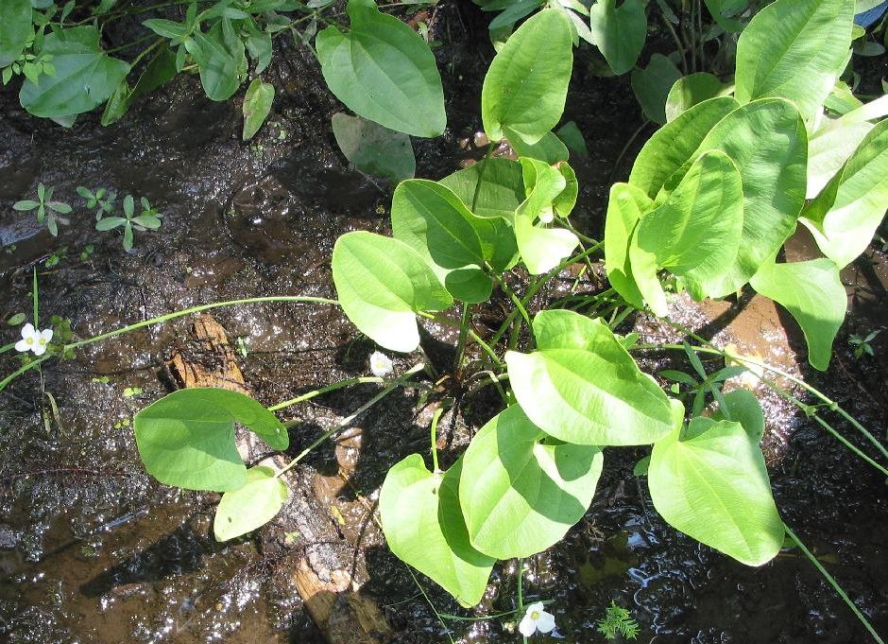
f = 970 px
Please compute the straight-line distance between the rotting log @ (300, 513) and the tiny green sprout @ (132, 220). (in millimeters) Tell me briefly. -> Estimated: 356 mm.
Please compute the straight-line distance between the plant stem @ (197, 310) and the bright green leaf @ (587, 384). (in millimeters) Tell me briefly. -> Estimated: 411 mm.
Please compute the straight-line distance between the heart-shaped green leaf @ (764, 180) and the curved stem @ (352, 415). (in millimeters) Tell me briefly. -> Estimated: 424 mm.
